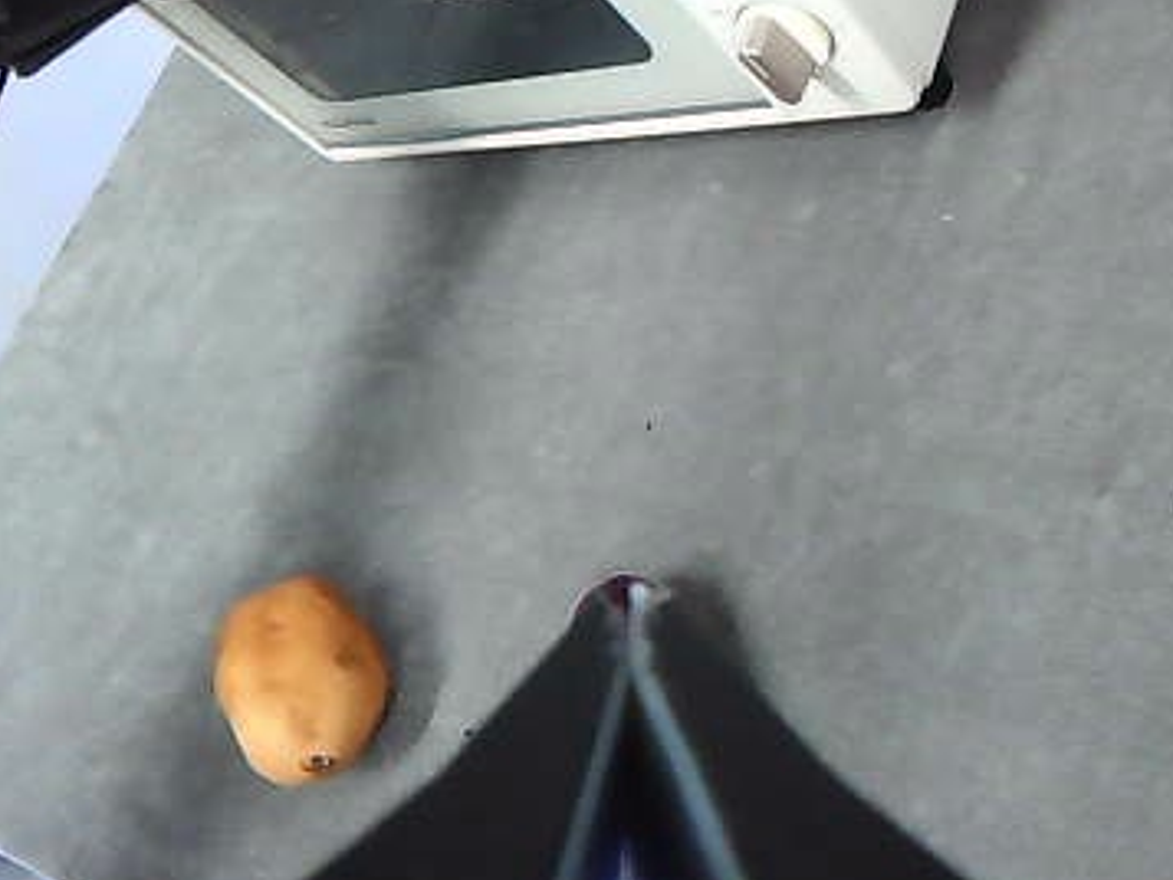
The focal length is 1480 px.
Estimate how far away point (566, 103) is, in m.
0.631
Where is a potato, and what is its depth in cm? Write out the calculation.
Pixel: (300, 661)
Edge pixels: (224, 714), (377, 644)
Apparent span = √((377 − 224)² + (714 − 644)²) = 168 px
True span ≈ 6.3 cm
Depth = focal length × true span / apparent span = 1480 × 6.3 / 168 = 55.5 cm
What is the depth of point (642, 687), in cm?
11.1
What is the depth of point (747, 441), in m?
0.555
